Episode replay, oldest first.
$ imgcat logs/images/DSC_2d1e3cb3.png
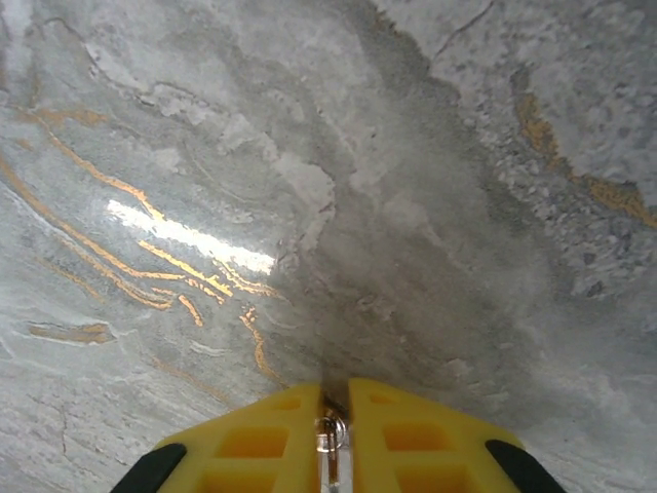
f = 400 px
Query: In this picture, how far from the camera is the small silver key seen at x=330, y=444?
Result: About 9.8 cm
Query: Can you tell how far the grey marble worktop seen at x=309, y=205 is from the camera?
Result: About 7.7 cm
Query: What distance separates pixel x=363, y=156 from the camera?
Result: About 7.2 cm
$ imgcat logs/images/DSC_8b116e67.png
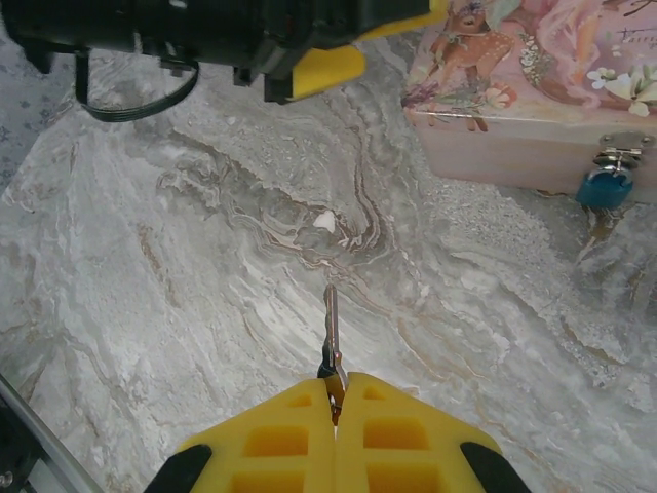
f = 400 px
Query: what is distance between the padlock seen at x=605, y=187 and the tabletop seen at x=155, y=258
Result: About 38.9 cm
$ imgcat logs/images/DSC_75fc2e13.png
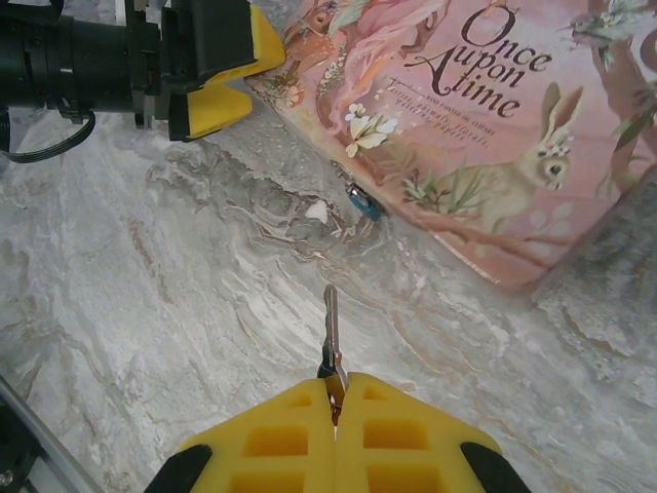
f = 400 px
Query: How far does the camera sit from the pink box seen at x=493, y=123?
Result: About 19.8 cm
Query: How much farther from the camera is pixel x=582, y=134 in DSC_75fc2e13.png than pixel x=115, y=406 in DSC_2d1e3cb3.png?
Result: 6.9 cm
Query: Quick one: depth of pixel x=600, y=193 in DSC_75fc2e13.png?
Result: About 16.9 cm
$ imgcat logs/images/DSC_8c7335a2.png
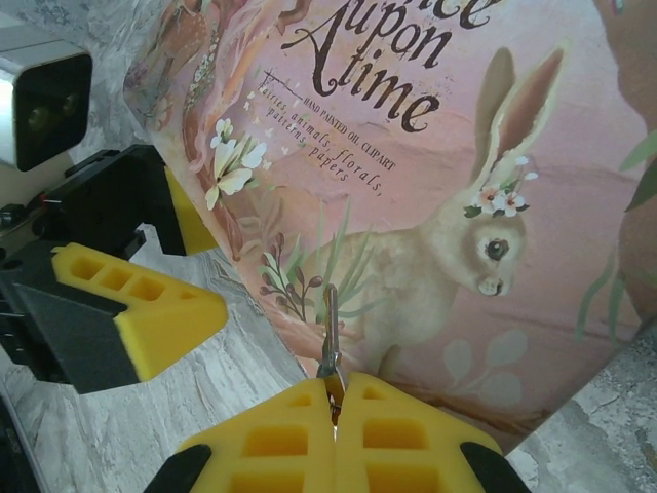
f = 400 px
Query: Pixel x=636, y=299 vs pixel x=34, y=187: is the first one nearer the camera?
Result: Yes
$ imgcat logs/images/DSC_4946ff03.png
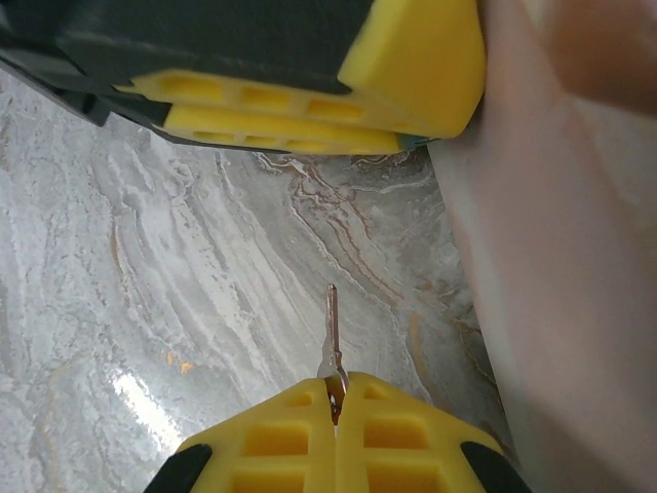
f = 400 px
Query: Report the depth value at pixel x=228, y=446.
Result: About 6.4 cm
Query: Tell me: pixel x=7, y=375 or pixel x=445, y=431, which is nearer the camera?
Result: Pixel x=445, y=431
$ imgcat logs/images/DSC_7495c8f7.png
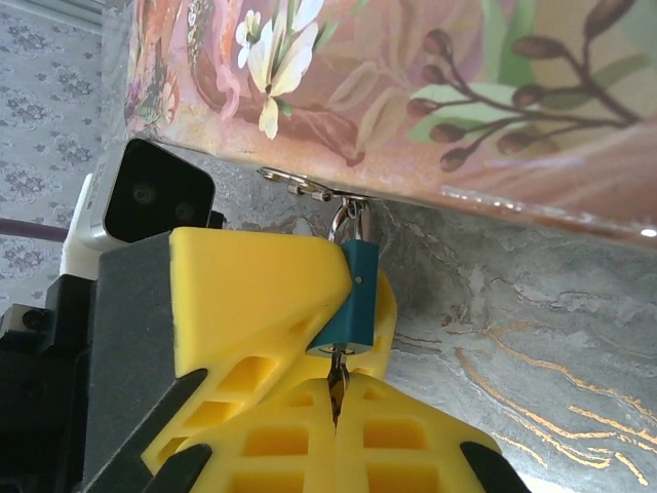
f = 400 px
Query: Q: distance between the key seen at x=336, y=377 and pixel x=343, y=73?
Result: About 6.3 cm
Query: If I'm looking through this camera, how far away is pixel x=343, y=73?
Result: About 7.2 cm
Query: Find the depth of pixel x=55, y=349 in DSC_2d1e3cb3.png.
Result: About 10.4 cm
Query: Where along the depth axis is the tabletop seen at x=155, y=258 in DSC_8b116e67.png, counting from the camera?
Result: About 41.3 cm
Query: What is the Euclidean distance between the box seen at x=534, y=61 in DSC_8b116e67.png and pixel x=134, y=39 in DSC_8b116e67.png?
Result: About 21.0 cm
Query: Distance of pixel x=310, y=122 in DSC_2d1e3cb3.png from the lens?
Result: About 7.1 cm
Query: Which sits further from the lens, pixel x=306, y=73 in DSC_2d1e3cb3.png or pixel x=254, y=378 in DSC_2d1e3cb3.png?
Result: Pixel x=254, y=378 in DSC_2d1e3cb3.png
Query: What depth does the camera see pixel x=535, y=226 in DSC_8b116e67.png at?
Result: About 27.5 cm
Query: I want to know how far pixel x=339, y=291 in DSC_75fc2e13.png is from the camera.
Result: About 30.4 cm
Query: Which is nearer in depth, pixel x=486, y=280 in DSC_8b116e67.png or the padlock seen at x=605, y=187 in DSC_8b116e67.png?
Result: The padlock seen at x=605, y=187 in DSC_8b116e67.png
